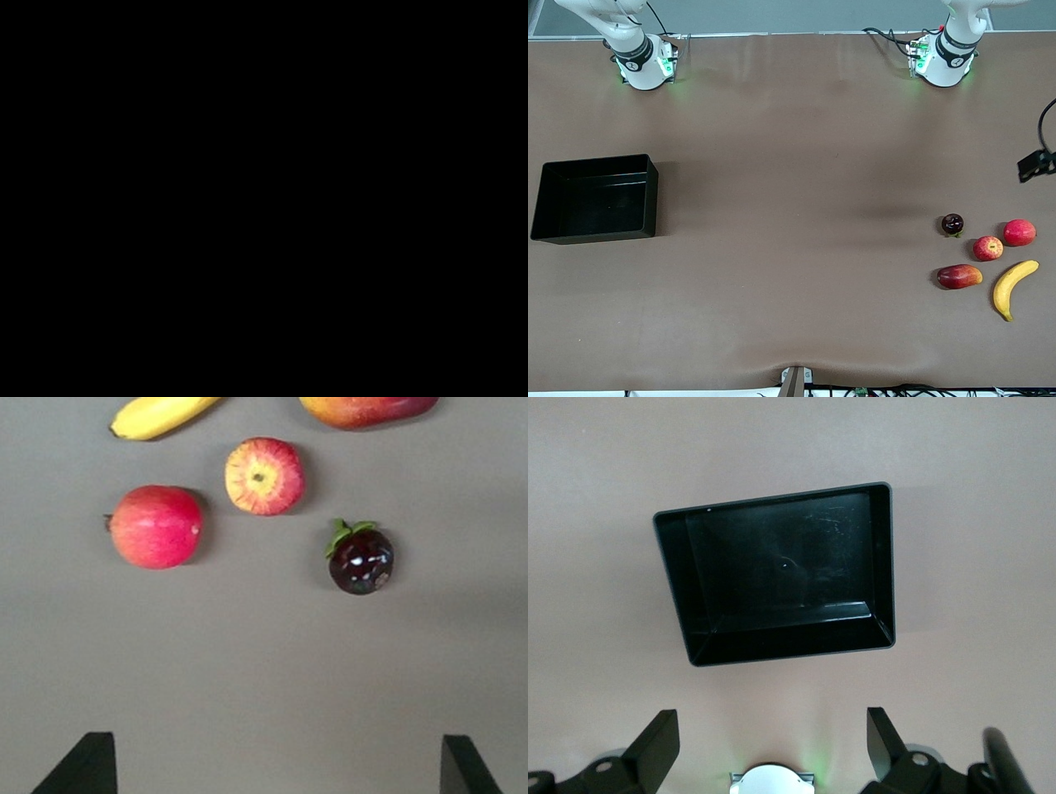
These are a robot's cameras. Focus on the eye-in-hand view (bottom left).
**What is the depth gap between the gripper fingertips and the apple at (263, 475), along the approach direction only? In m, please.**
Approx. 0.309 meters.

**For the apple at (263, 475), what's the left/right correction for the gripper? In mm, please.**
32 millimeters to the left.

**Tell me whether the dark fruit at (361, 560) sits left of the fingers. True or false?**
False.

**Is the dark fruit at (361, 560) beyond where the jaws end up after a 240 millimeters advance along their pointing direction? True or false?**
True.

